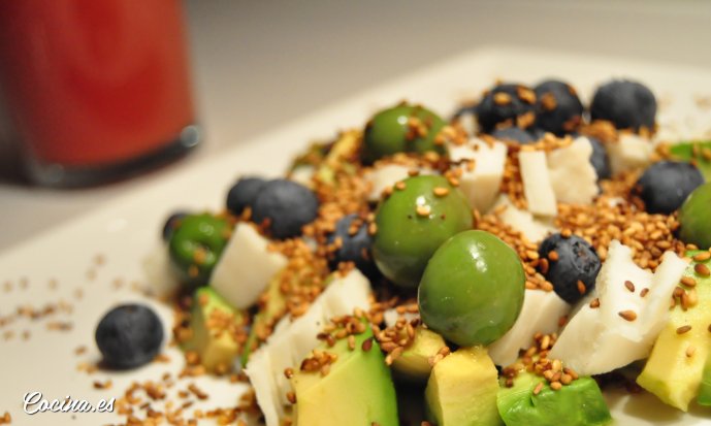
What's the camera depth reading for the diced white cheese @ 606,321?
22.3 cm
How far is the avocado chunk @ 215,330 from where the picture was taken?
26.1 cm
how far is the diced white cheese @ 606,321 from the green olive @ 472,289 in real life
2.6 cm
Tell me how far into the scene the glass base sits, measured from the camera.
36.6 cm
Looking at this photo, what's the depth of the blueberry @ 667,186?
25.3 cm
